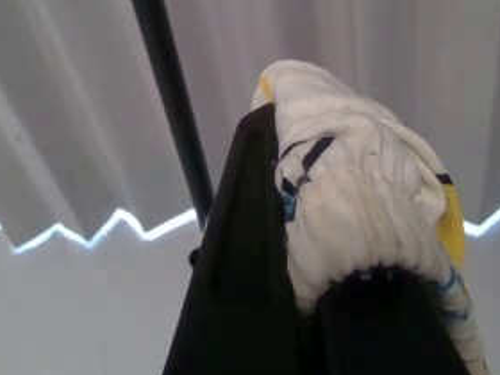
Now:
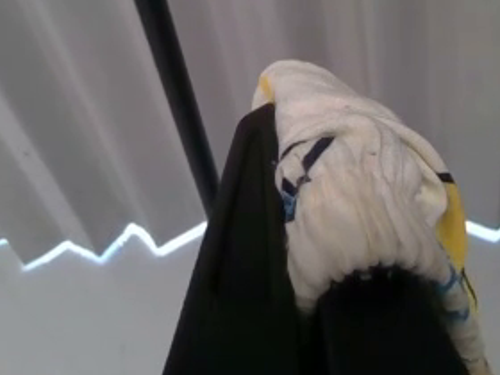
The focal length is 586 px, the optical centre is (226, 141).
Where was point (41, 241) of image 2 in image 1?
[31, 225]
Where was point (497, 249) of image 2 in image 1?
[480, 245]
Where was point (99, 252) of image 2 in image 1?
[87, 237]
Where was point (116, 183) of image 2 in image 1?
[103, 174]
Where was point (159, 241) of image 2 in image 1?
[147, 226]
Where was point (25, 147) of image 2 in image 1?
[12, 136]
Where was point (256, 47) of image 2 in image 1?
[247, 41]
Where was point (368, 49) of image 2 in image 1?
[359, 46]
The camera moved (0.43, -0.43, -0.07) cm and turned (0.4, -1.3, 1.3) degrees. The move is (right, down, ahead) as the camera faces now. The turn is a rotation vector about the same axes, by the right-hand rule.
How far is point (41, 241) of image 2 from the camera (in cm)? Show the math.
Match in image 1: (31, 225)
Lens distortion: small
Without the rotation = (31, 225) rotated by (-0.4, 1.3, -1.3) degrees = (47, 233)
Parallax in y = 233 − 241 = -8 px, too small to triangulate
Depth by eye ≈ 152.4 cm
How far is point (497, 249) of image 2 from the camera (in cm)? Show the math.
Match in image 1: (480, 245)
Lens distortion: small
Without the rotation = (480, 245) rotated by (-0.4, 1.3, -1.3) degrees = (499, 244)
Parallax in y = 244 − 249 = -5 px, too small to triangulate
Depth by eye ≈ 130.5 cm
